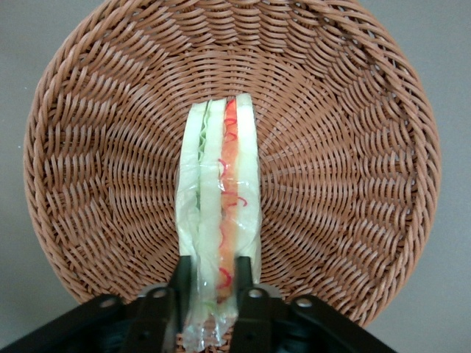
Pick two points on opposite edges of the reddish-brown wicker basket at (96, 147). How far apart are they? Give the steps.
Actual span: about 28.6 cm
Opposite edges: (26, 134), (440, 170)
Span in pixels = sqrt((440 - 26)^2 + (170 - 134)^2) = 416 px
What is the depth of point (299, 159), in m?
0.234
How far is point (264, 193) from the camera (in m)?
0.244
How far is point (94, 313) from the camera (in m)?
0.103
